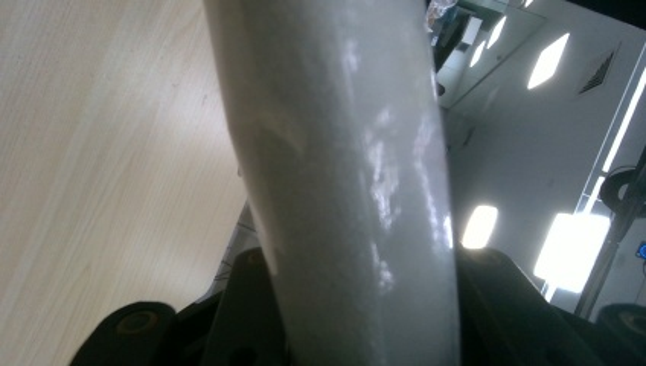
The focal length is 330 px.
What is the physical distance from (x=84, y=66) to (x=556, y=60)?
4250 mm

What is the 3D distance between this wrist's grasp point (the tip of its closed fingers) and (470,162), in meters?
4.357

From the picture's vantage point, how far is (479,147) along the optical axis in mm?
4008

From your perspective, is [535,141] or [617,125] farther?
[535,141]

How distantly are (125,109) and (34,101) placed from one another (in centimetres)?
7.0

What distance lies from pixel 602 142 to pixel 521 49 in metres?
1.520

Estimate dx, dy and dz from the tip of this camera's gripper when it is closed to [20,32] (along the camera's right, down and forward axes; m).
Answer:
(-0.157, -0.080, 0.050)

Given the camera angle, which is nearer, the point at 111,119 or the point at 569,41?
the point at 111,119

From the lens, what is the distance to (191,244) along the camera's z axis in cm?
47.2

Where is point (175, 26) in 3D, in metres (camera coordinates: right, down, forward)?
(-0.119, -0.126, 0.267)

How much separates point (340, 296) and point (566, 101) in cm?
399.1

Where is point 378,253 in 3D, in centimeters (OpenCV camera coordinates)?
(1.0, 1.3, 6.1)

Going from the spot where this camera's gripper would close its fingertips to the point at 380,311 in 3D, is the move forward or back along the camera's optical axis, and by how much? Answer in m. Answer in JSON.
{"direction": "back", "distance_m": 0.050}

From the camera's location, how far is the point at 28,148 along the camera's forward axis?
188mm

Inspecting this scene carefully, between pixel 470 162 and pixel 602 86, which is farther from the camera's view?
pixel 470 162

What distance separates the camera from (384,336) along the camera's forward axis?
0.205ft

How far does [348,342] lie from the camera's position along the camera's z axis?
0.062 meters

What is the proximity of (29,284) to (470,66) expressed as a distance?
453.9 centimetres

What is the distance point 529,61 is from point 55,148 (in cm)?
451.1

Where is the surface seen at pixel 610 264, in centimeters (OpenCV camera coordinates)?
(215.2, 61.2, 245.8)

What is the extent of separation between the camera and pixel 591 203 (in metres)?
2.778

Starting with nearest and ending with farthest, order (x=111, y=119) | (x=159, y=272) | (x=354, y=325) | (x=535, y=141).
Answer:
(x=354, y=325) → (x=111, y=119) → (x=159, y=272) → (x=535, y=141)

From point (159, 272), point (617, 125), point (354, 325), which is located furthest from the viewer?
point (617, 125)

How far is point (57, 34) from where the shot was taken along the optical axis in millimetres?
179

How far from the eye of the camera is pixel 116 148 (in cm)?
25.5

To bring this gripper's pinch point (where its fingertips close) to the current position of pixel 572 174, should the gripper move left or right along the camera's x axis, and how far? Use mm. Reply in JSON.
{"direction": "right", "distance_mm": 2253}

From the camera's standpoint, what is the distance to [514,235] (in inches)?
135.08
